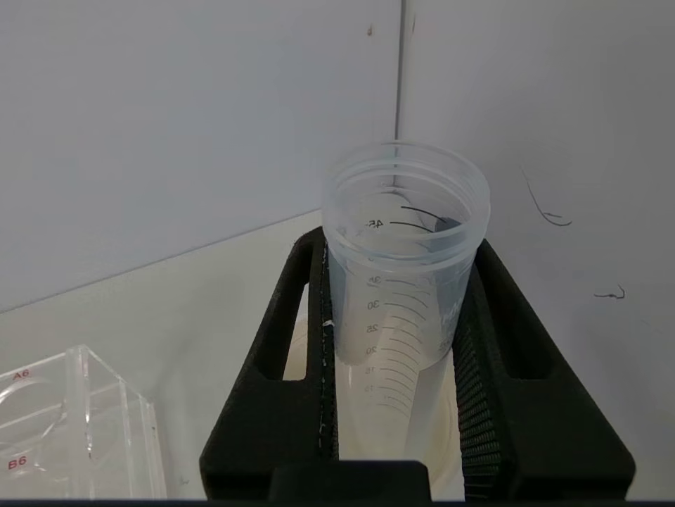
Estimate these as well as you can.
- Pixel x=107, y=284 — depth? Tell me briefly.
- About 0.304 meters.
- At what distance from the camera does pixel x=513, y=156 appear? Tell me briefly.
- Maybe 0.197 meters.
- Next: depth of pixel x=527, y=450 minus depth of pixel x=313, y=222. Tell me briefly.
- Roughly -0.235 meters.
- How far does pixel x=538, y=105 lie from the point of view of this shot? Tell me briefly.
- It's 0.173 meters away.
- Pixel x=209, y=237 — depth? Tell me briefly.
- About 0.314 meters.
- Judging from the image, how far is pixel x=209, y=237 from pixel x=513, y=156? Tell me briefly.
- About 0.203 meters.
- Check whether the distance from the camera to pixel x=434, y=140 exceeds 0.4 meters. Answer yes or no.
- no
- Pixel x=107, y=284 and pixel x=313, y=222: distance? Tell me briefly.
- They're about 0.142 meters apart.
